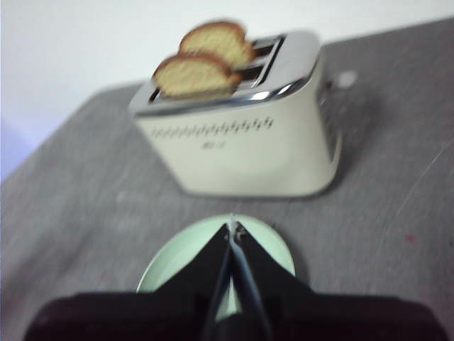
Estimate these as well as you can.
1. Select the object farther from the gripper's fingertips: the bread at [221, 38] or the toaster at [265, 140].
bread
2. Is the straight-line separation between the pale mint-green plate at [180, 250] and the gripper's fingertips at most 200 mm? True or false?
False.
